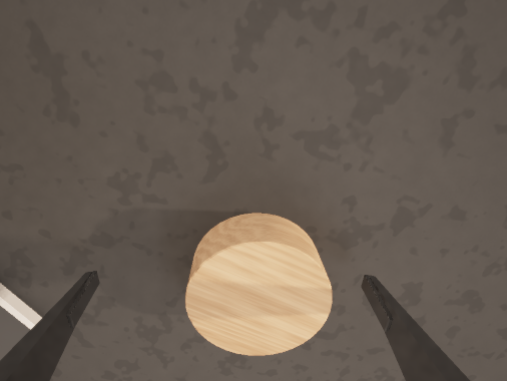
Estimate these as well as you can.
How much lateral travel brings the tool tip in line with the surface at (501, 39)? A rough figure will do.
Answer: 84 mm right
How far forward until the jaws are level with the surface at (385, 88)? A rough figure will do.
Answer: approximately 14 mm
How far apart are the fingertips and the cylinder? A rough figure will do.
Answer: approximately 16 mm
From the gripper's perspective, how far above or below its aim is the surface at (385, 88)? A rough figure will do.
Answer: 69 mm up
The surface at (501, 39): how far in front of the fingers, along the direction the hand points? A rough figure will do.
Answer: approximately 14 mm
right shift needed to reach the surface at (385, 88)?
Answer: yes
